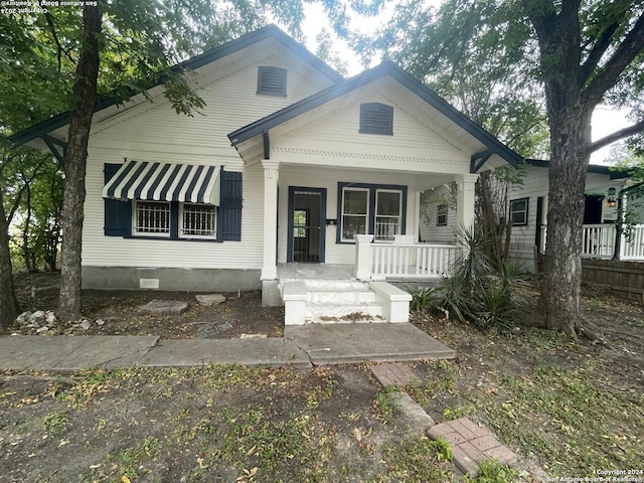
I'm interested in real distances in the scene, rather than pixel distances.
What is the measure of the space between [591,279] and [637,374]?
646 cm

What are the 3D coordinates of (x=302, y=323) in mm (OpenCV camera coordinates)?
(-330, 1378, 4664)

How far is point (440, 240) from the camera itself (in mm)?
13914

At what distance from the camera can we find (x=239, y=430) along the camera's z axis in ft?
7.49

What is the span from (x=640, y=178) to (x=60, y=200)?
18254mm

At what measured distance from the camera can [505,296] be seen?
4973 millimetres

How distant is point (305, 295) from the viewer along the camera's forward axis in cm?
468

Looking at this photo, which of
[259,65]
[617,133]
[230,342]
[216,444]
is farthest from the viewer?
[259,65]

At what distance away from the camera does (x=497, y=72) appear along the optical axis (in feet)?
18.8

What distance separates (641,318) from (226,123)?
1051 cm

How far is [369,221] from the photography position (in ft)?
27.5

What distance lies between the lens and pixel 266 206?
579 cm

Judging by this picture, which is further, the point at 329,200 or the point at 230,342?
the point at 329,200

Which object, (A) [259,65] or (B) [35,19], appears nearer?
(B) [35,19]

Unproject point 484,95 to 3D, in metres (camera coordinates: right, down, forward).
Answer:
(6.45, -5.82, 11.02)

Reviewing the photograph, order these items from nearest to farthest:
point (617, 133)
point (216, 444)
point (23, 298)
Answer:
point (216, 444)
point (617, 133)
point (23, 298)

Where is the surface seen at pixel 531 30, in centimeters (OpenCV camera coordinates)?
(376, -377, 497)

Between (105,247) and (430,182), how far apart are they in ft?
28.8

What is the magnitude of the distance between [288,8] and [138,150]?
548cm

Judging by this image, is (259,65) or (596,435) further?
(259,65)

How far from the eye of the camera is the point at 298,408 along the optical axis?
2596mm

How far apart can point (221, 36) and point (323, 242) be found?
614 centimetres

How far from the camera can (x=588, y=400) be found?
9.30ft
